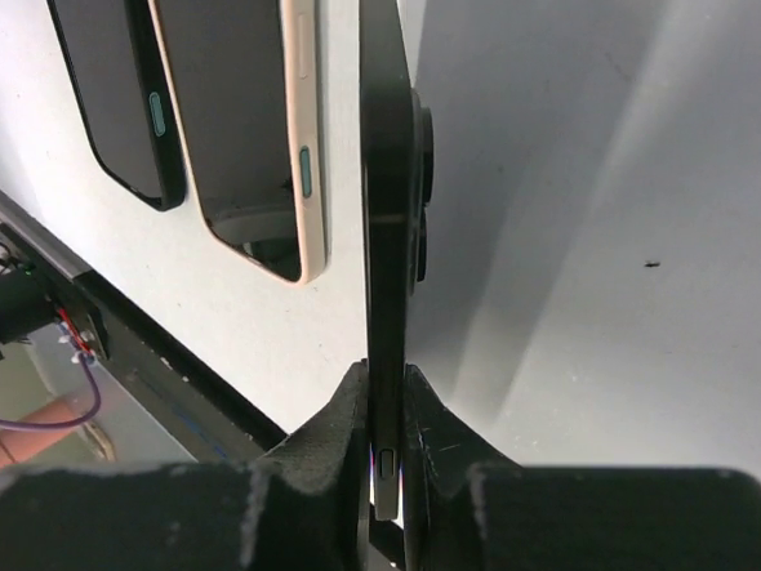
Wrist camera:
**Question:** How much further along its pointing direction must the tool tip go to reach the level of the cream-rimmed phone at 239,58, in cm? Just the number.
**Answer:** 9.1

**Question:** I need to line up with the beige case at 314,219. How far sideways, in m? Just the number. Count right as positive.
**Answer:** -0.029

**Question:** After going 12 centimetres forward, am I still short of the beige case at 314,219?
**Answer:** no

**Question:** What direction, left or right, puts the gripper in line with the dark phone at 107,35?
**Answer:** left

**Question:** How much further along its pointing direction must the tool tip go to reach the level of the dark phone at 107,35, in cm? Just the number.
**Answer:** 14.6

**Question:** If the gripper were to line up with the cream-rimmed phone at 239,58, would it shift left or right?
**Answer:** left

